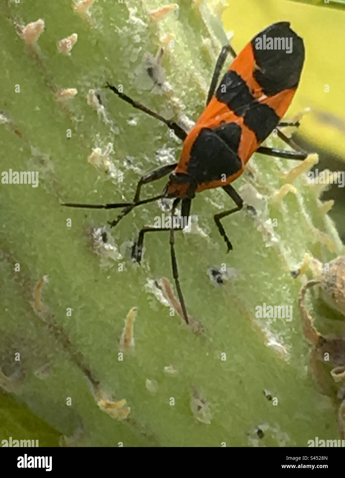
- true distance the large milkweed bug at <226, 131> to the spot at pixel <338, 299> (centimetres): 1.4
- the large milkweed bug depth value (centimetres): 5.4
- distance from camera to the spot at pixel <225, 272> (centimetres): 5.1
- distance camera to the spot at pixel <338, 299> (centimetres): 5.0
